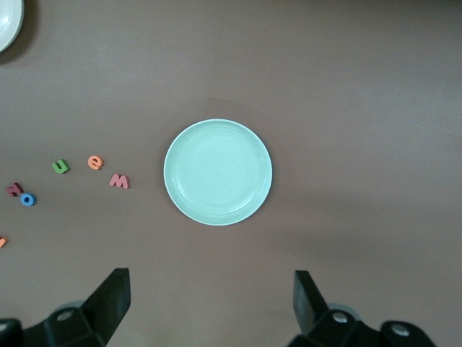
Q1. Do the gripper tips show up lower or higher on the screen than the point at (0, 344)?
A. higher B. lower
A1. A

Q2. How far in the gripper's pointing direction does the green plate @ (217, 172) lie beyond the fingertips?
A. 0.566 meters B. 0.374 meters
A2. B

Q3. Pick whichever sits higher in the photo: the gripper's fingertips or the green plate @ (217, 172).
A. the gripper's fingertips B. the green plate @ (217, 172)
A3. B

